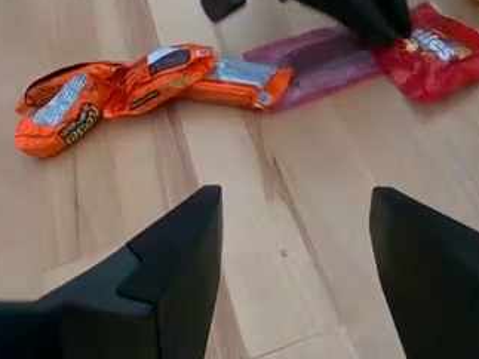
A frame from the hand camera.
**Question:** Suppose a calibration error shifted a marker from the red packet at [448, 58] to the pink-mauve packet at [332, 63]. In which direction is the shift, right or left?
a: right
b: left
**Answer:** b: left

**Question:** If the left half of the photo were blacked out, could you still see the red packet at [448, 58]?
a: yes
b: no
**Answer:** a: yes

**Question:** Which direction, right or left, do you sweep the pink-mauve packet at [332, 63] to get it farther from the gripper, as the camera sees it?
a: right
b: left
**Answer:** a: right

